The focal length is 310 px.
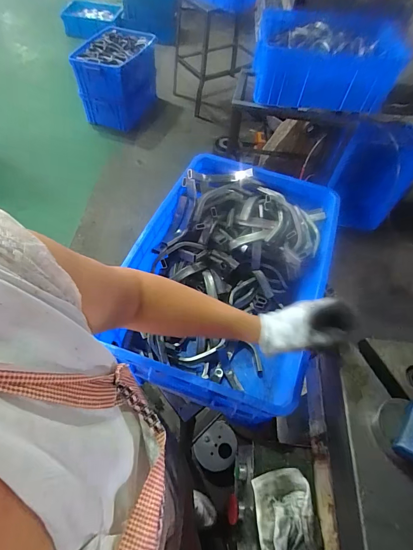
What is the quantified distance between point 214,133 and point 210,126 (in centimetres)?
6.0

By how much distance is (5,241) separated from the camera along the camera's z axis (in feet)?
0.587

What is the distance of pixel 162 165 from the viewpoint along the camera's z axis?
79.00 inches

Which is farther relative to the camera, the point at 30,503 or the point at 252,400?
the point at 252,400

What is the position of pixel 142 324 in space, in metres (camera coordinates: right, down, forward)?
(-0.085, 0.065, 0.415)

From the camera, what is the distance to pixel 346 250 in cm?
171.7

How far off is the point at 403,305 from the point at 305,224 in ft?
3.792

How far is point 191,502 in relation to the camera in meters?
1.069

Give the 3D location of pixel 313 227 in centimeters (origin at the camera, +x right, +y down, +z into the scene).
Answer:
(23.8, -10.7, 69.9)

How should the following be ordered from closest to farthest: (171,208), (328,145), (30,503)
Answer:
(30,503)
(171,208)
(328,145)

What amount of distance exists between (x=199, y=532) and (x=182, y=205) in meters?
1.026

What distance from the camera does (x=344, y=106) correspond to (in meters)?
1.218

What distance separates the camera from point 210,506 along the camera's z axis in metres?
1.054

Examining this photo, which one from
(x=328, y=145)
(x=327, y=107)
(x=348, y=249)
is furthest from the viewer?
(x=348, y=249)

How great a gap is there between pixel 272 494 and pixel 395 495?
16.9 cm

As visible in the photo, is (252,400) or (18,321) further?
(252,400)

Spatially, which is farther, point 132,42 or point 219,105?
point 219,105

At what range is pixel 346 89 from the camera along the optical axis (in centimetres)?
112.3

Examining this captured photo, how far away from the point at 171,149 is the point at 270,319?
1848 mm

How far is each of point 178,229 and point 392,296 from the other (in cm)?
134.6

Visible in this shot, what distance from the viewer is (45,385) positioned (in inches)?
7.20

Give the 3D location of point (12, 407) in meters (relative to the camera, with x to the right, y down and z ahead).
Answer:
(-0.101, 0.069, 0.162)

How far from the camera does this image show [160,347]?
0.657 meters
